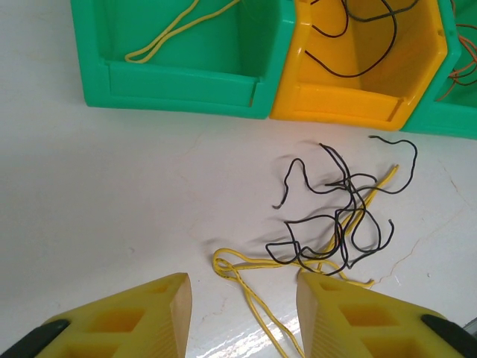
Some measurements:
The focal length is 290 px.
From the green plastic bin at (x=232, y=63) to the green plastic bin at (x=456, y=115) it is 199 mm.
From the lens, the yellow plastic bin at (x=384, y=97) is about 225 mm away.
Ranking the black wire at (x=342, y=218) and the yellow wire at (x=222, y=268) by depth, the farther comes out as the black wire.
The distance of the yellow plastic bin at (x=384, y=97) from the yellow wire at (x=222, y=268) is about 178 mm.
